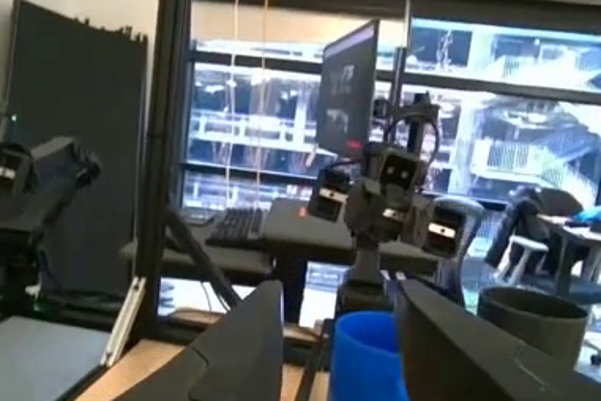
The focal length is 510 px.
Question: Tell me how far the end effector's fingertips are from the black cup. Give it in cm. Tell me briefly.
Answer: Looks like 28.9 centimeters.

